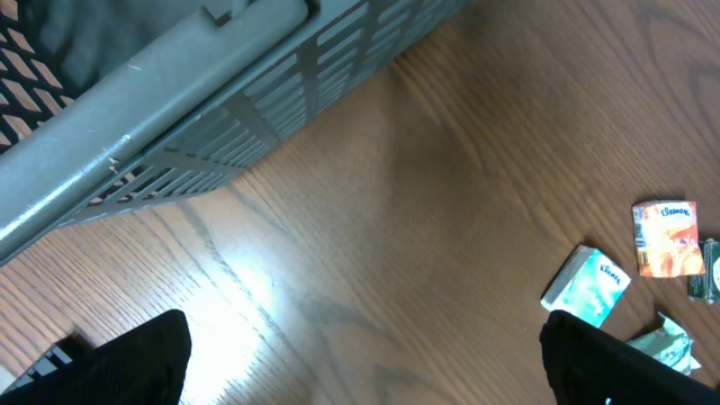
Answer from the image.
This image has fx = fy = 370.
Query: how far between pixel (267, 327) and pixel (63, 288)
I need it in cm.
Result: ~19.1 centimetres
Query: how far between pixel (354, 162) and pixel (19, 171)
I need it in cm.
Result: ~29.1 centimetres
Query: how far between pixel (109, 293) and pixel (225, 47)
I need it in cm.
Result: ~35.2 centimetres
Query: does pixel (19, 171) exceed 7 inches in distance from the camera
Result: no
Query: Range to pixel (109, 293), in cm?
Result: ~33.8 centimetres
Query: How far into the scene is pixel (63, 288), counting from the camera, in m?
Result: ~0.335 metres
